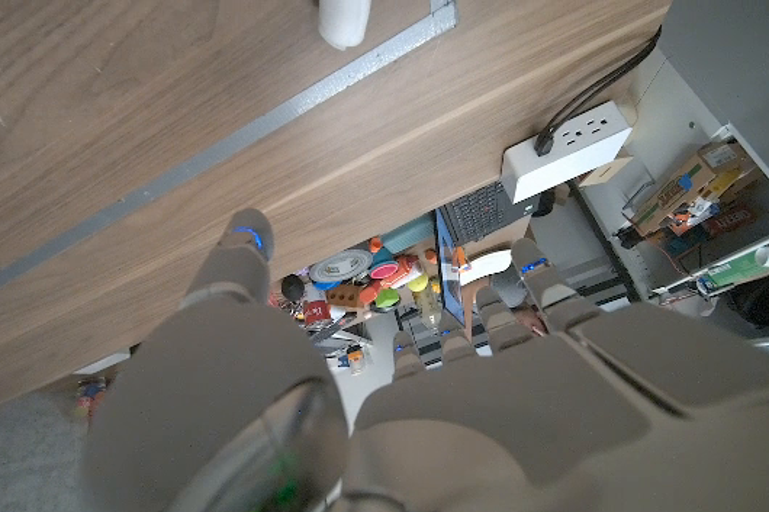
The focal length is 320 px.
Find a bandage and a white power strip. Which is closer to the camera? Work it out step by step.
Bandage: at (344, 22), depth: about 20.7 cm
White power strip: at (568, 145), depth: about 40.7 cm
Depths: 20.7 < 40.7
Closer: bandage
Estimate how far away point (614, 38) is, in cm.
32.5
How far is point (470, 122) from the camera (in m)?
0.371
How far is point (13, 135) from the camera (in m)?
0.239
